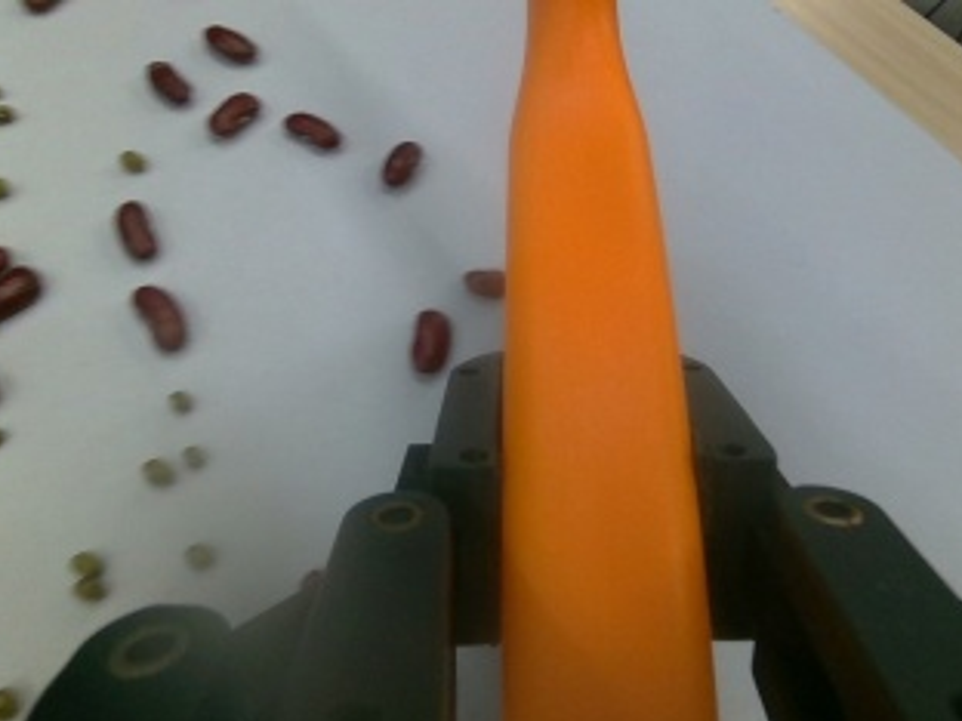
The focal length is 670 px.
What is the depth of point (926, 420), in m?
0.168
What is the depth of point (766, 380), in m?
0.166
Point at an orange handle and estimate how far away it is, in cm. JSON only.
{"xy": [605, 599], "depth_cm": 6.9}
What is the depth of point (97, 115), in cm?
17.0
